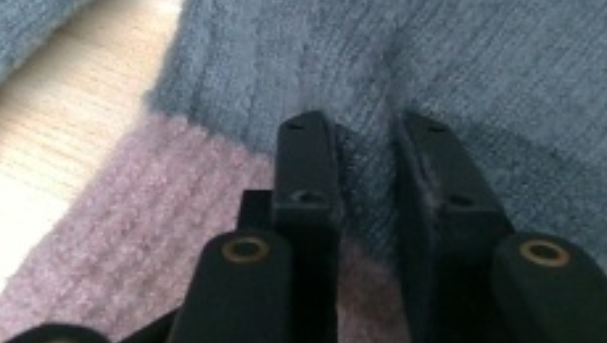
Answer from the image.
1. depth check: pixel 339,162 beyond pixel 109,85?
No.
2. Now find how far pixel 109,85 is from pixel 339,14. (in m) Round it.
Around 0.06 meters.
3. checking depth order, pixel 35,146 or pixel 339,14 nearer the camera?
Pixel 339,14.
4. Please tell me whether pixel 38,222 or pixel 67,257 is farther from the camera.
Pixel 38,222.
